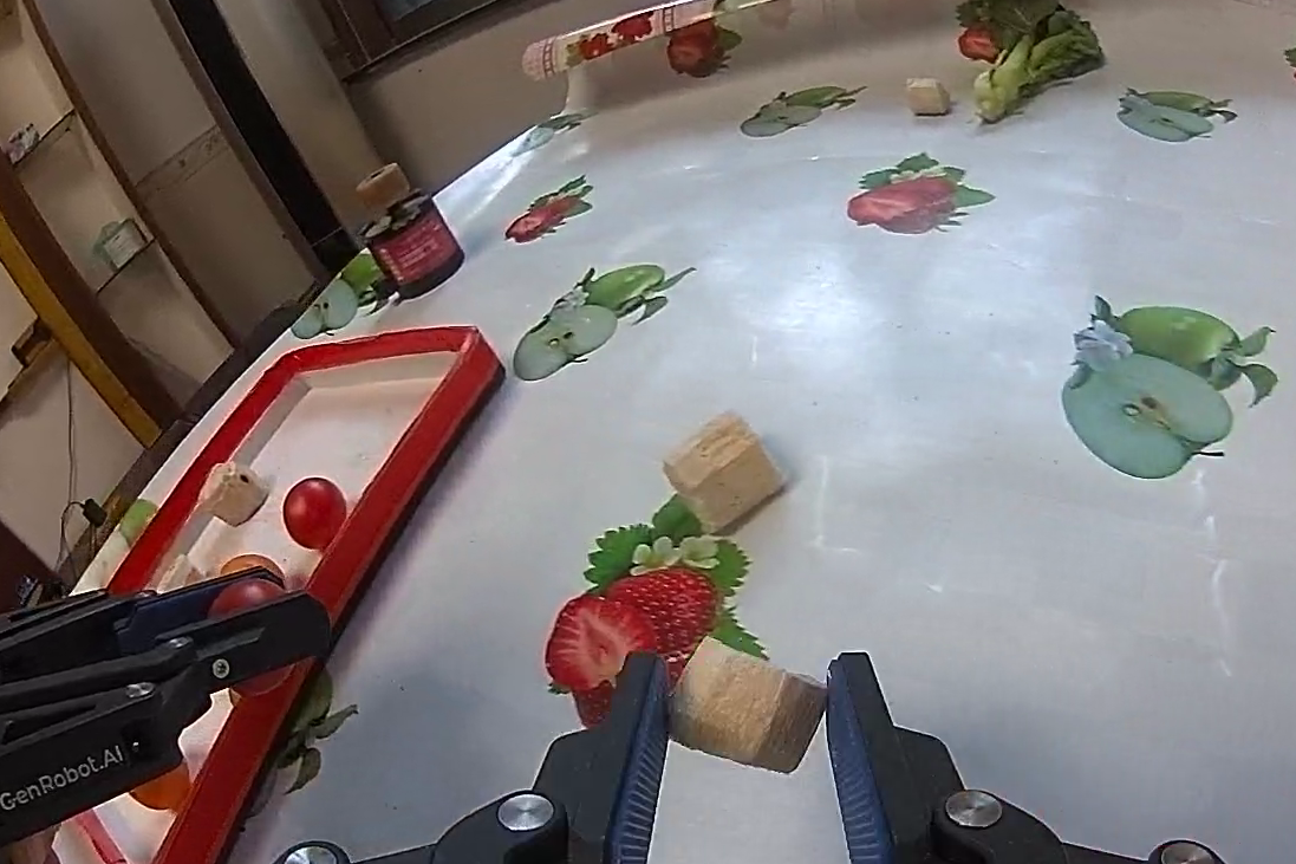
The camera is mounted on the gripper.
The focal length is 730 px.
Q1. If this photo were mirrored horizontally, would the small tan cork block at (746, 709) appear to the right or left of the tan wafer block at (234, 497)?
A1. Left.

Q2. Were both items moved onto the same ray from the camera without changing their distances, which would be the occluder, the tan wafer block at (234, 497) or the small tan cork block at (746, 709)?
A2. The small tan cork block.

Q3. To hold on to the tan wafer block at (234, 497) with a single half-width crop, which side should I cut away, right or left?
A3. Right.

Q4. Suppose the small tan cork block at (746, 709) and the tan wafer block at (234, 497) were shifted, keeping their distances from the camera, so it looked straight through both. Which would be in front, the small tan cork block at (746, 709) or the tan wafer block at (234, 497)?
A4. The small tan cork block.

